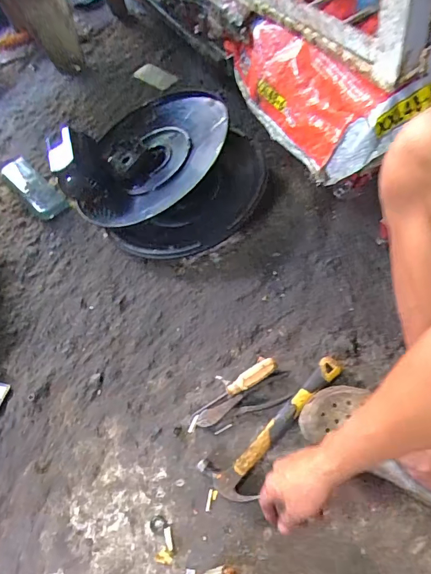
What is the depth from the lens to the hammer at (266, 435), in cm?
67.5
